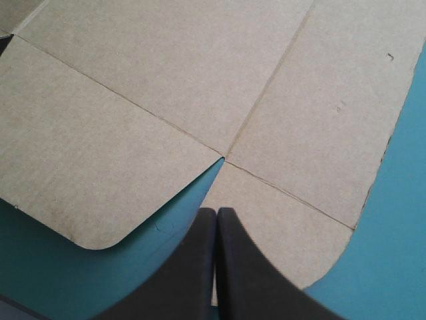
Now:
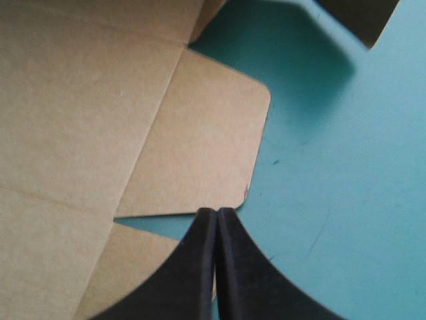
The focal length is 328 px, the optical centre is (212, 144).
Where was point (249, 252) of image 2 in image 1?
on the gripper
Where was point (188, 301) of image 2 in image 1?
on the gripper
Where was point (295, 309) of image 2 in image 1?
on the gripper
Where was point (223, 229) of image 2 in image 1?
on the gripper
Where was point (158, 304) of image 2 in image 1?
on the gripper
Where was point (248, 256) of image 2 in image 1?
on the gripper
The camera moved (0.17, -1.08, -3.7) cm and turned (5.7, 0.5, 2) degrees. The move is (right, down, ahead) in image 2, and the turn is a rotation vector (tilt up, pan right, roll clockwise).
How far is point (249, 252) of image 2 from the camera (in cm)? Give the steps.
Match in image 1: it moves with the camera, so can't triangulate
Depth ≈ 8.7 cm
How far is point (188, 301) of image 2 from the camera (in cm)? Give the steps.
Match in image 1: it moves with the camera, so can't triangulate
Depth ≈ 6.5 cm
